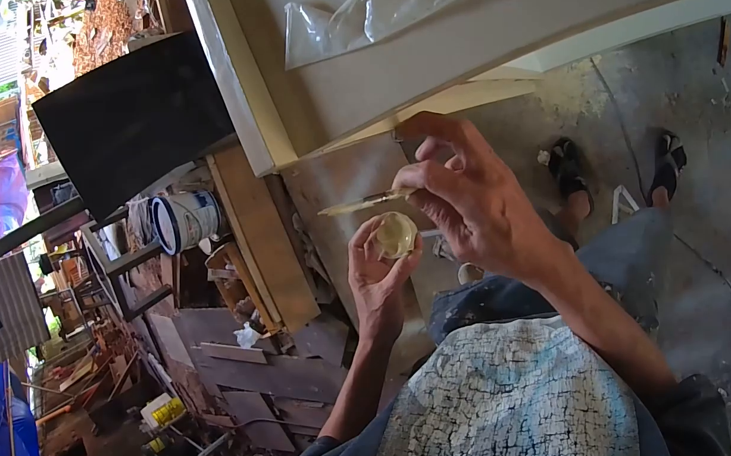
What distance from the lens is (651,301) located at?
42.9cm

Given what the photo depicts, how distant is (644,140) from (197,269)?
2140 mm

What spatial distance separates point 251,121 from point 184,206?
1.061m

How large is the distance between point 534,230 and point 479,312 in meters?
0.260

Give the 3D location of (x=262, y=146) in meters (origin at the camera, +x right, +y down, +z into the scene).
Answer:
(-0.054, -0.043, 0.184)

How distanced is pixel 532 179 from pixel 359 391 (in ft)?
3.415

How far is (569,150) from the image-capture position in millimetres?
1031

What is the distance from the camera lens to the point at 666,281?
48.1 cm

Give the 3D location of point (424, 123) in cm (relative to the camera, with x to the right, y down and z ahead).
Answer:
(4.4, -7.7, 25.9)

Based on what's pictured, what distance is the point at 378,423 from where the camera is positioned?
253mm

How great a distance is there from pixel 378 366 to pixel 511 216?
274 mm

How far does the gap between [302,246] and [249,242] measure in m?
0.211

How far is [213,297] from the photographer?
6.450ft

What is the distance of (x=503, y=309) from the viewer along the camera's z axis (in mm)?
487

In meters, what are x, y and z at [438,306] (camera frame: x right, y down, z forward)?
(0.117, 0.124, 0.565)

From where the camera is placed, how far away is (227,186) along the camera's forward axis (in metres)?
1.214

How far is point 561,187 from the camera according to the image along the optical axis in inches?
41.60

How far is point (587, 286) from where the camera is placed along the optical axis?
26.1cm
